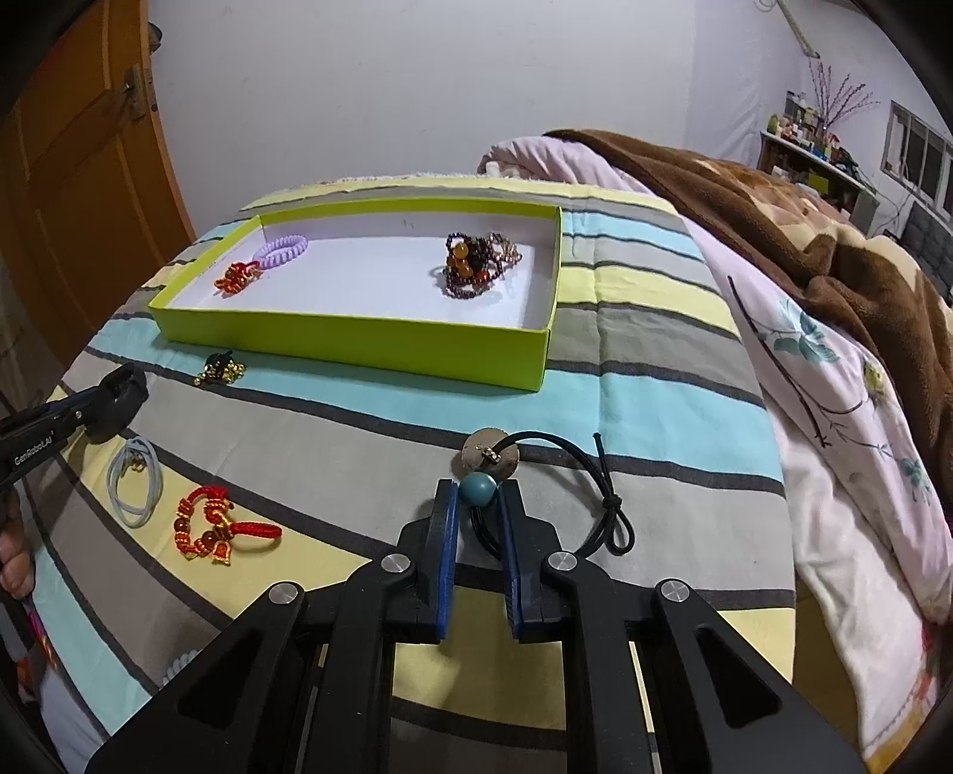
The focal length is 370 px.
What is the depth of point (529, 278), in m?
0.219
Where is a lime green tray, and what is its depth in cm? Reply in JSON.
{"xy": [369, 343], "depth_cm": 15.9}
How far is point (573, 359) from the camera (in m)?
0.172
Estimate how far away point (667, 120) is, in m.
1.111
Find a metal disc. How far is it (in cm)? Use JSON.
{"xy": [492, 459], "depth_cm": 13.0}
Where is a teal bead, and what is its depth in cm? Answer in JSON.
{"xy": [478, 487], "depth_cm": 11.7}
